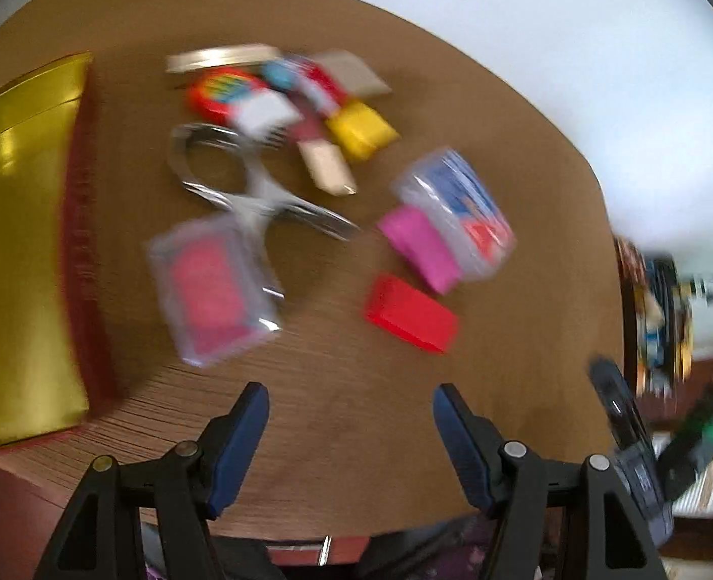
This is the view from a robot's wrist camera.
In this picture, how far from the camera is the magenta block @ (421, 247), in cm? 20.1 centimetres.
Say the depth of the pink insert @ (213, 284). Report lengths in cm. 14.7 centimetres.
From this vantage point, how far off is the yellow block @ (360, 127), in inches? 7.7 inches.
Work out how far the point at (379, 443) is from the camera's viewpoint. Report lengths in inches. 6.6 inches.
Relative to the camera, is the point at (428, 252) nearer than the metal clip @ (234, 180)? No.
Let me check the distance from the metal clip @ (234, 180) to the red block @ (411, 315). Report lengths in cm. 13.1 centimetres.
